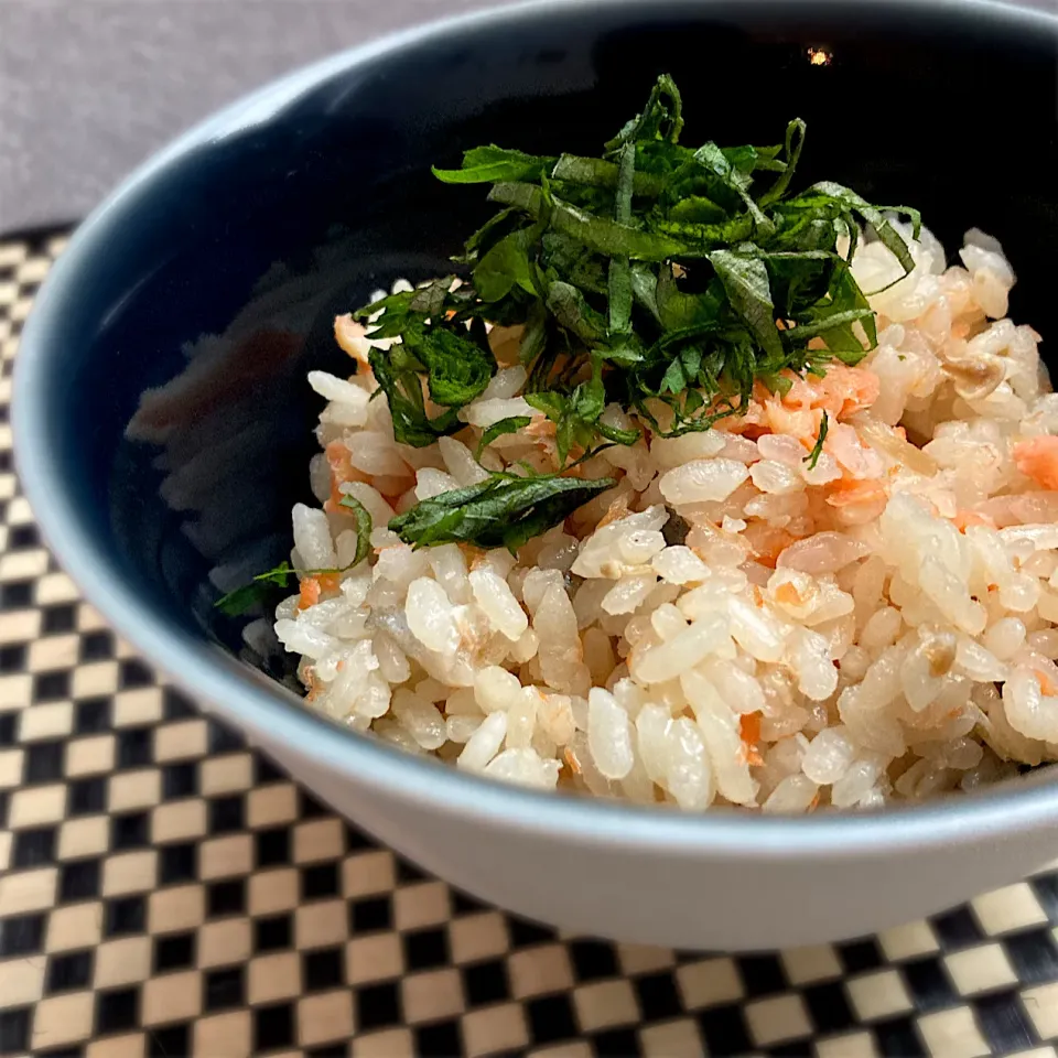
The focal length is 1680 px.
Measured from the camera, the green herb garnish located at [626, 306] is 0.134 m away.
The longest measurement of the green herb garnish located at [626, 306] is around 0.062 m.
